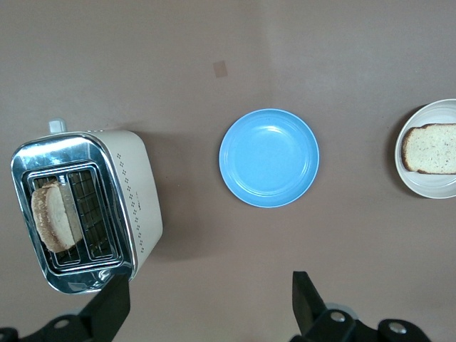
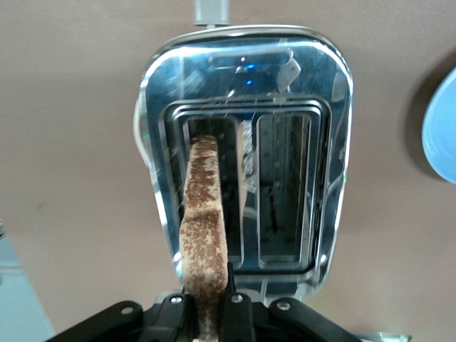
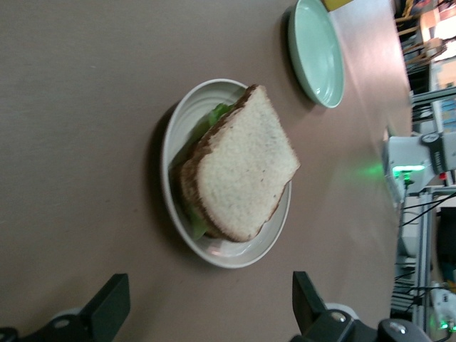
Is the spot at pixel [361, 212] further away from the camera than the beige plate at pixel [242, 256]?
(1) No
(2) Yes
(2)
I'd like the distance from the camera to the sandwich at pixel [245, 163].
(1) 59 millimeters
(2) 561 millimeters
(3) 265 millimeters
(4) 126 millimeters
(3)
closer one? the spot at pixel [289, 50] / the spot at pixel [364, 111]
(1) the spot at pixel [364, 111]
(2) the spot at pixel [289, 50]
(2)
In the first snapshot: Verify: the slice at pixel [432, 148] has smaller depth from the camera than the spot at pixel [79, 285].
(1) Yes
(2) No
(2)
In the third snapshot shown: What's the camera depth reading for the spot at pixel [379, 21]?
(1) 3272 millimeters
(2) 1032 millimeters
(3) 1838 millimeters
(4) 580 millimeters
(2)
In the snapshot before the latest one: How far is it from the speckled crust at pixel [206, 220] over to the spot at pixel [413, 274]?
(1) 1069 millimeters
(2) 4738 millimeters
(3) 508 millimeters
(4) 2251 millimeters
(3)
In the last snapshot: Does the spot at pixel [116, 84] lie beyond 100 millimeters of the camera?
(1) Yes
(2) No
(1)
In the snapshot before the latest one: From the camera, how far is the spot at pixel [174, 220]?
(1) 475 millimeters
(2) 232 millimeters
(2)
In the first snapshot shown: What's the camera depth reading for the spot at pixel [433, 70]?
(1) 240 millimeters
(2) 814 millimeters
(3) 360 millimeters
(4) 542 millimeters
(4)
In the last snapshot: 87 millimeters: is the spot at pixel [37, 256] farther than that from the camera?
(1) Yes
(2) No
(1)
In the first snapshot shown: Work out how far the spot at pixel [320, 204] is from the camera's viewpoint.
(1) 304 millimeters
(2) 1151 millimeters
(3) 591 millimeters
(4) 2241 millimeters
(3)
